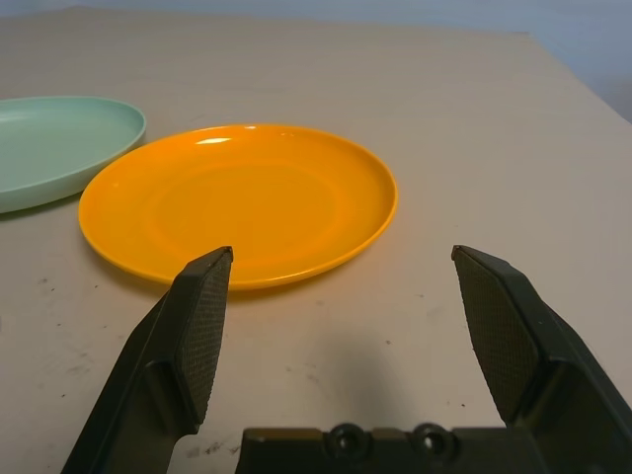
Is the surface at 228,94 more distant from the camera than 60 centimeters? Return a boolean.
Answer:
false
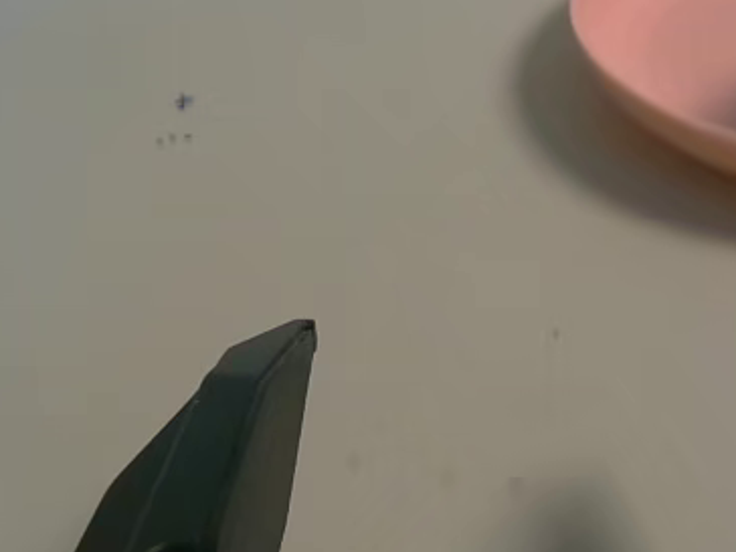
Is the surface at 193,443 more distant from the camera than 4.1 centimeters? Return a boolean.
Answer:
true
